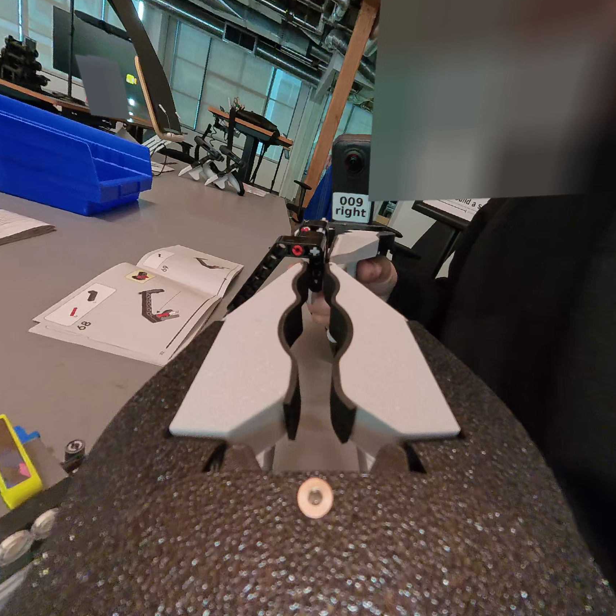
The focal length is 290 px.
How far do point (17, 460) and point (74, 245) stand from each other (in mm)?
326

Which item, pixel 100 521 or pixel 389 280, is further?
pixel 389 280

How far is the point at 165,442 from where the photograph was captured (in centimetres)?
6.4

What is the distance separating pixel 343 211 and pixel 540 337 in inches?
8.16

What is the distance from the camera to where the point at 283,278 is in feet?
0.392

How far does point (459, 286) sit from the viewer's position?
336 mm

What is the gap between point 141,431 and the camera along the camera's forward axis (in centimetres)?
6.6

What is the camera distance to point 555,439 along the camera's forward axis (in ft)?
0.620

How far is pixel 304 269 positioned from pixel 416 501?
0.093 metres

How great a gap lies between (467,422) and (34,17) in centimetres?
787.8

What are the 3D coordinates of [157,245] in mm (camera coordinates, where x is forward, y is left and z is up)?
(433, 219, 94)

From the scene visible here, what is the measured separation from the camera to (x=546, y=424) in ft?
0.653

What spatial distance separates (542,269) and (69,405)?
1.168 ft

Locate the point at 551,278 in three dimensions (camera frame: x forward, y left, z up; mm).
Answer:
(229, -198, 25)

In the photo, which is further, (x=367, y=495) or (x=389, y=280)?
(x=389, y=280)

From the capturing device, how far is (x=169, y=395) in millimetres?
74

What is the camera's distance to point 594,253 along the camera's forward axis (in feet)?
0.665

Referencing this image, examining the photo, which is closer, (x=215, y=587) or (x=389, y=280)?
(x=215, y=587)

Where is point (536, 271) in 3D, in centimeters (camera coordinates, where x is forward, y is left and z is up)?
(24.3, -19.6, 3.2)

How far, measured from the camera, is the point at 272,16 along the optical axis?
446.0cm

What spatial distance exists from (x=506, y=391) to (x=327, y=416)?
0.484 ft
